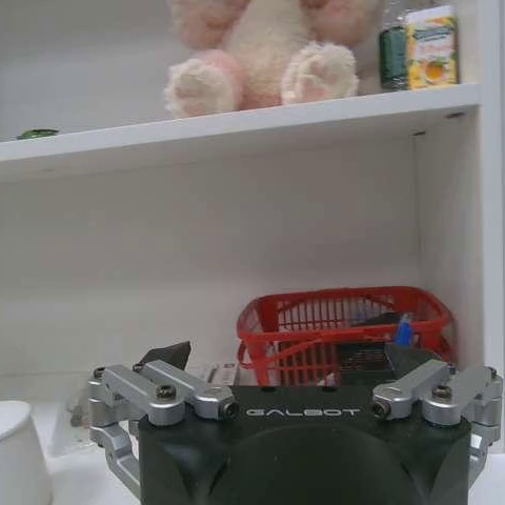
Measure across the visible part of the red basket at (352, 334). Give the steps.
Actual size ≈ 22.5 cm
Opposite edges: (241, 343), (443, 328)
Size in the image = √((443 − 241)² + (343 − 328)²) = 203 px
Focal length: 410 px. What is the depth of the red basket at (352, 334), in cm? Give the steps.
Depth = focal length × actual size ÷ size in the image = 410 × 22.5 ÷ 203 = 45.4 cm
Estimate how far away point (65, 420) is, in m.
0.52
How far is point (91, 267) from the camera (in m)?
0.66
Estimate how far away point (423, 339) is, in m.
0.45
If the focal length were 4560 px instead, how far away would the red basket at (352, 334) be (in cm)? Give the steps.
Depth = focal length × actual size ÷ size in the image = 4560 × 22.5 ÷ 203 = 505.4 cm
